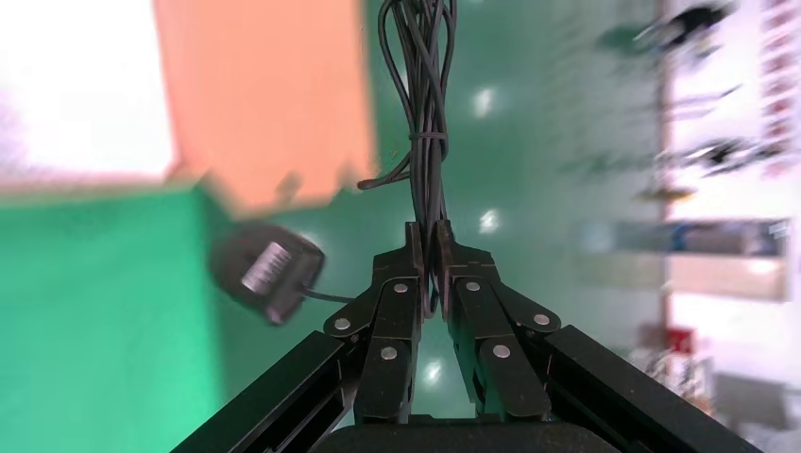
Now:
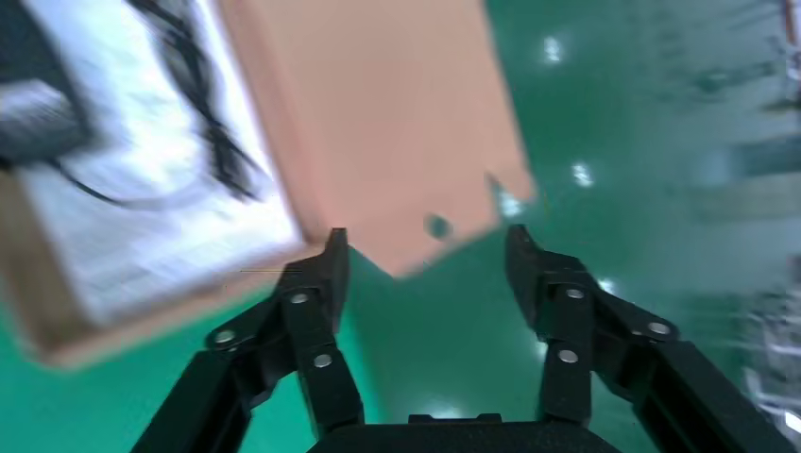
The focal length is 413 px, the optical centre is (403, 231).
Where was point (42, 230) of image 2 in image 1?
out of view
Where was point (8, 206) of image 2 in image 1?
out of view
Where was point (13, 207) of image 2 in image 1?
out of view
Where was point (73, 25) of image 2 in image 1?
out of view
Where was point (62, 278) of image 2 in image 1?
out of view
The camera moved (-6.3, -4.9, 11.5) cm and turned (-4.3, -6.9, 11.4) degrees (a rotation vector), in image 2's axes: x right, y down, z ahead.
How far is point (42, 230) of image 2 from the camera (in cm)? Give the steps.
Match in image 1: out of view, so can't triangulate
Estimated depth ≈ 23.8 cm
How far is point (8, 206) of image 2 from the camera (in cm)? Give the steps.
Match in image 1: out of view, so can't triangulate
Estimated depth ≈ 22.8 cm
